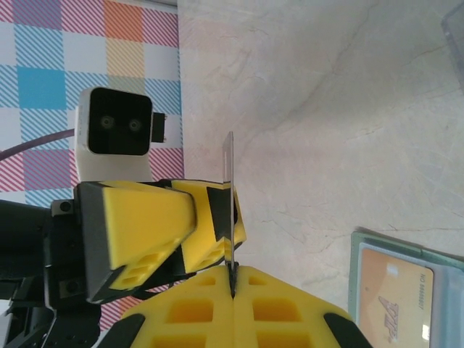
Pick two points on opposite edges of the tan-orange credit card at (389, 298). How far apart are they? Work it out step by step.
Physical size ≈ 5.8 cm
Edge pixels: (359, 297), (432, 301)
Apparent size = √((432 − 359)² + (301 − 297)²) = 73 px
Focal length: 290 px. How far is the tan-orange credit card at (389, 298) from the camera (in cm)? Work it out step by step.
Distance from the camera = focal length × physical size / apparent size = 290 × 5.8 / 73 = 23.0 cm
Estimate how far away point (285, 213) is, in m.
0.346
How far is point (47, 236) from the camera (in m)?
0.157
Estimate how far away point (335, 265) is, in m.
0.278
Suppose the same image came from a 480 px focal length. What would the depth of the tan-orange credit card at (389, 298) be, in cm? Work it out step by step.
Distance from the camera = focal length × physical size / apparent size = 480 × 5.8 / 73 = 38.1 cm
